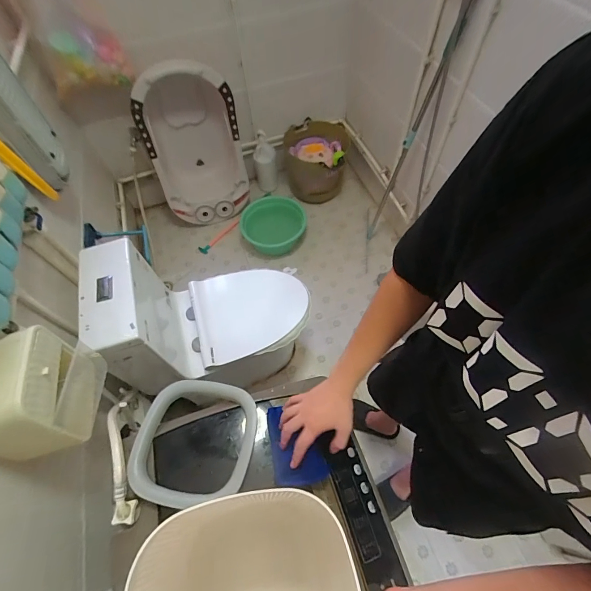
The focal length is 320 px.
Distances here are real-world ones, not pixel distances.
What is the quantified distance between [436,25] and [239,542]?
1.579 metres

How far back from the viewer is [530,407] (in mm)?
290

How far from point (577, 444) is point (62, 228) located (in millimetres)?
1486

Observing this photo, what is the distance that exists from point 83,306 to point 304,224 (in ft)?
4.386

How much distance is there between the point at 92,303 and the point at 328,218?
149.5cm

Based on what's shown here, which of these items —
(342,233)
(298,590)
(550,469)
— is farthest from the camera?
(342,233)

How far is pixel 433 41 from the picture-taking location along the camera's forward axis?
1.153 metres

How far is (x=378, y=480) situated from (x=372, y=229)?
4.164 feet

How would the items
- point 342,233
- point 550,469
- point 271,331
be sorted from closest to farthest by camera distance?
point 550,469 < point 271,331 < point 342,233

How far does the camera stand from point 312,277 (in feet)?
5.957

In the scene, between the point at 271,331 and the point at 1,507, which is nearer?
the point at 1,507

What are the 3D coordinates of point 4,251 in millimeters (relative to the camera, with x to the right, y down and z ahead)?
(-604, -92, 676)

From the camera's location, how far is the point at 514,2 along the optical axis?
0.911m

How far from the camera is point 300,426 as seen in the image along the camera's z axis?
1.913ft

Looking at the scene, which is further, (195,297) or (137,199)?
(137,199)

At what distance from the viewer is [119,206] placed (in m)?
1.790

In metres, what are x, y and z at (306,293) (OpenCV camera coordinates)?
(0.043, -0.008, 1.274)

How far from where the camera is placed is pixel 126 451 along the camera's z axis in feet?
2.086

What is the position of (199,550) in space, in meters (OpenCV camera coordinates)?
(-0.160, 0.423, 0.540)

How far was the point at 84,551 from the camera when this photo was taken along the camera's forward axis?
0.752 m

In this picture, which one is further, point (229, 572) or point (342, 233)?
point (342, 233)

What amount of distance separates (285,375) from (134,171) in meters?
1.462

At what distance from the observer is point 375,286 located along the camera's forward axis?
1767 mm
